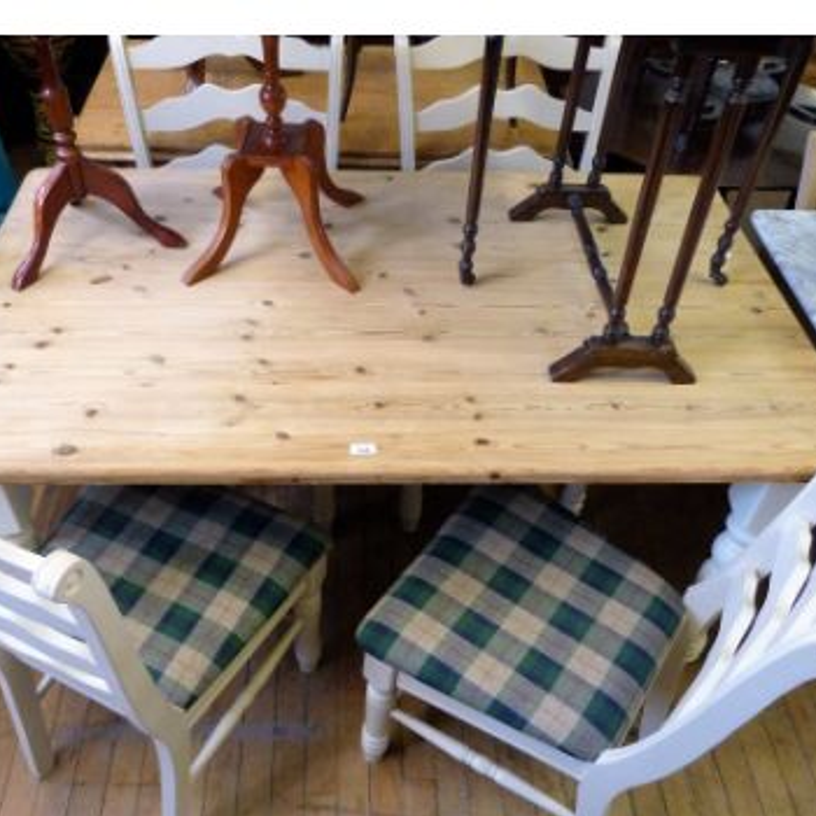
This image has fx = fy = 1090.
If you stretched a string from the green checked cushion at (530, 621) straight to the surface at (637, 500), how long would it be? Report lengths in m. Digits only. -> 0.81
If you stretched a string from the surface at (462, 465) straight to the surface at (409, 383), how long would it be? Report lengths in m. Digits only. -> 0.17
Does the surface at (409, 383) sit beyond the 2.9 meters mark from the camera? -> No
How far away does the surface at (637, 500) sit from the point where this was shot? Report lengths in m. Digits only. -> 2.32
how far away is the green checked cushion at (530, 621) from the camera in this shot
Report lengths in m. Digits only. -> 1.59
